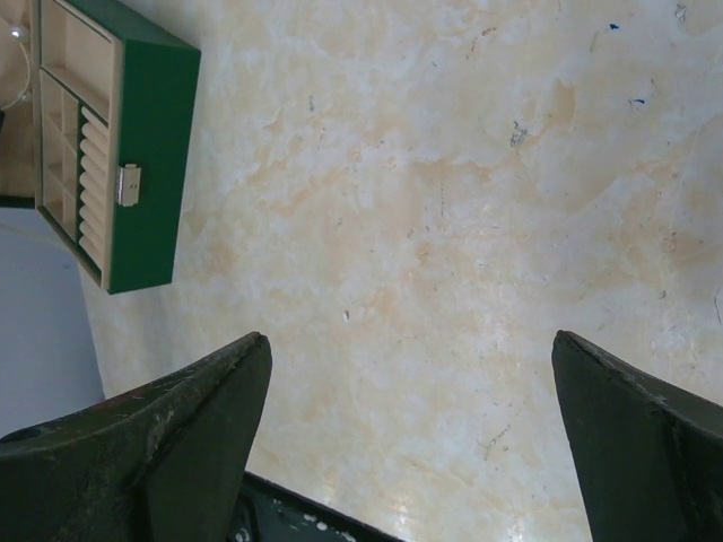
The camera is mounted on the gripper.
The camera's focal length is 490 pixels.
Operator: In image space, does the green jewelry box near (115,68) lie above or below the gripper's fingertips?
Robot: Above
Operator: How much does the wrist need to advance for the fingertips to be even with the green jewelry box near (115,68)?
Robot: 26.7 centimeters
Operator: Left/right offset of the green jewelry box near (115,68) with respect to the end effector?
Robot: Left: 22.3 centimeters
